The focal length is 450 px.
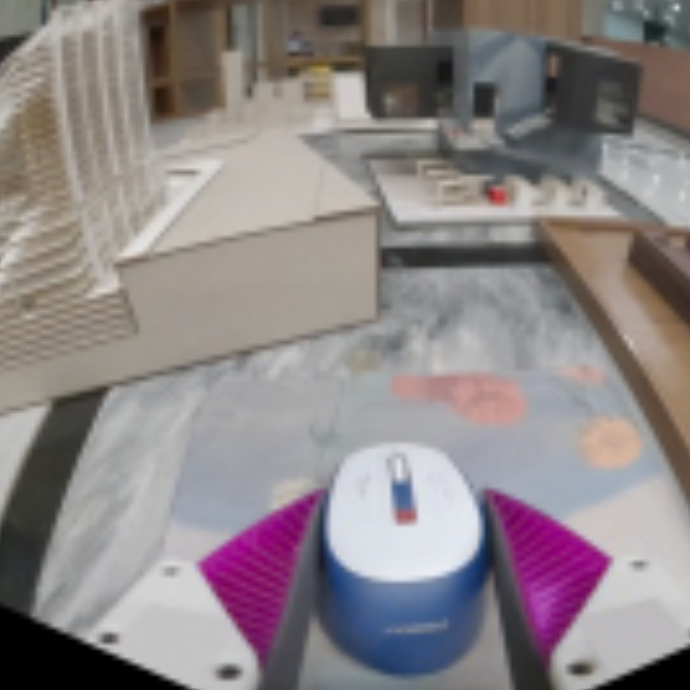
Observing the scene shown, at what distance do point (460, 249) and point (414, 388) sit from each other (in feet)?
0.659

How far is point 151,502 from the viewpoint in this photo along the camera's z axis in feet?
0.698

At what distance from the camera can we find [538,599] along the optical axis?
87mm

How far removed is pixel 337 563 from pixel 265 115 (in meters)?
1.237

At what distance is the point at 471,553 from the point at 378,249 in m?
0.213

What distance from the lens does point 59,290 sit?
0.238 metres

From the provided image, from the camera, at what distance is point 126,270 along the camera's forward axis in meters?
0.245

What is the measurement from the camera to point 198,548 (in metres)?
0.192

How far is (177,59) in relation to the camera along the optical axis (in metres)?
1.990

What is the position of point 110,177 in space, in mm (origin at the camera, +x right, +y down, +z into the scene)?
(-155, -105, 249)

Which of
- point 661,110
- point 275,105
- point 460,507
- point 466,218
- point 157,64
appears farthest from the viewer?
point 661,110

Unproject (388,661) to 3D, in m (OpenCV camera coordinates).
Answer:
(0.012, 0.115, 0.132)

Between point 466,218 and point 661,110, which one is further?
point 661,110

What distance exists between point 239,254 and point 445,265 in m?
0.203

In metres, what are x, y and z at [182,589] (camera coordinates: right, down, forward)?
(-0.041, 0.060, 0.094)

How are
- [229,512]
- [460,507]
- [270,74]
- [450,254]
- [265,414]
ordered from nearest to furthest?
[460,507]
[229,512]
[265,414]
[450,254]
[270,74]

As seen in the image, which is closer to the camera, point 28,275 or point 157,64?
point 28,275

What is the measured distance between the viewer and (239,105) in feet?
3.555

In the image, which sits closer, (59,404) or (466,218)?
(59,404)

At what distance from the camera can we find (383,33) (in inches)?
194.04

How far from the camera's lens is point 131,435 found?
25.1 cm

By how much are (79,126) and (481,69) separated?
41.9 centimetres

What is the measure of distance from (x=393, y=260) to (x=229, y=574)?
0.342 m
